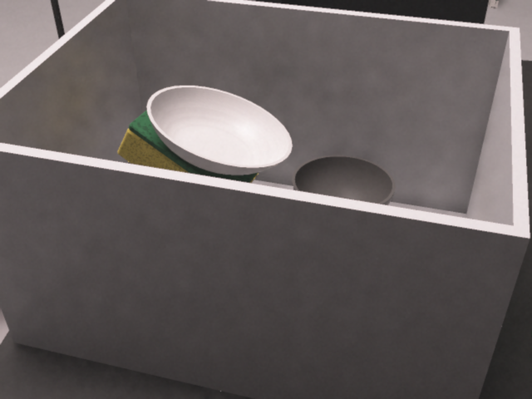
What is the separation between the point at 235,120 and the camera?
0.613 m

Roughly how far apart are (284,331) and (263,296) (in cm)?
3.7

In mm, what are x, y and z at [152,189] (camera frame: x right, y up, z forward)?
(-76, 6, 443)

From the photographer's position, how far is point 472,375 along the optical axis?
46.8 cm

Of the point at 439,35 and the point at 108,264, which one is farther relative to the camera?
the point at 439,35

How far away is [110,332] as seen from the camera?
55.6cm

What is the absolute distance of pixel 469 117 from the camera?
66.9 cm

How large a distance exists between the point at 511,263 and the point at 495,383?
21.2 centimetres

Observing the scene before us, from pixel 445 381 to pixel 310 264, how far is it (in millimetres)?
137

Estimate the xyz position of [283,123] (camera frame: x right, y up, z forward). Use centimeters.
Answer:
(1.9, 8.4, 73.3)

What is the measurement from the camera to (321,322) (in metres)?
0.477

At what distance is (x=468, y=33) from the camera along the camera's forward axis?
24.30 inches

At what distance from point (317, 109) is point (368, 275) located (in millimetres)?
311

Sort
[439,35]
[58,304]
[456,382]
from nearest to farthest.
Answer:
[456,382]
[58,304]
[439,35]

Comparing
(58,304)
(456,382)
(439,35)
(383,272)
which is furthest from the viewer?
(439,35)

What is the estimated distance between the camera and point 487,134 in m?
0.650

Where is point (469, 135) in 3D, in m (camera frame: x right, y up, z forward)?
(0.208, 0.066, 0.680)

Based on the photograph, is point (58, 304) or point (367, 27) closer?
point (58, 304)

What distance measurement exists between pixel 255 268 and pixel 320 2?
431 millimetres

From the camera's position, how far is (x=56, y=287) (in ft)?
1.763

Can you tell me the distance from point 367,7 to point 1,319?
115.7 cm

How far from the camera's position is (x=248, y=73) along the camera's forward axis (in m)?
0.707
